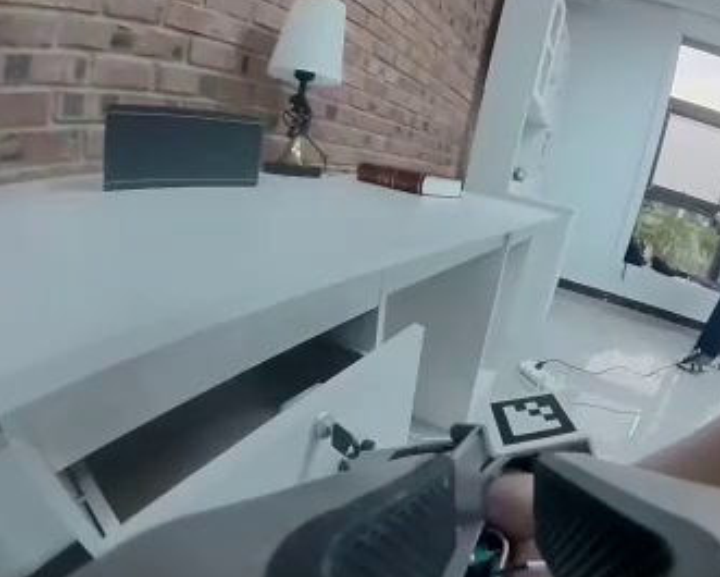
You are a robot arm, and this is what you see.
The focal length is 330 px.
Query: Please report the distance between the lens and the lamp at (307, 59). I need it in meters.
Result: about 0.600 m
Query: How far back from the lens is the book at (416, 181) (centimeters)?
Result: about 68.5 cm
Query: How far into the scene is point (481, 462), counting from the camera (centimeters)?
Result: about 17.6 cm
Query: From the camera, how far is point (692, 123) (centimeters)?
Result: about 163.3 cm
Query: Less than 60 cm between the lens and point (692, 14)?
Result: no
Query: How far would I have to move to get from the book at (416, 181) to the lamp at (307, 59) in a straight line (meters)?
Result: about 0.330 m
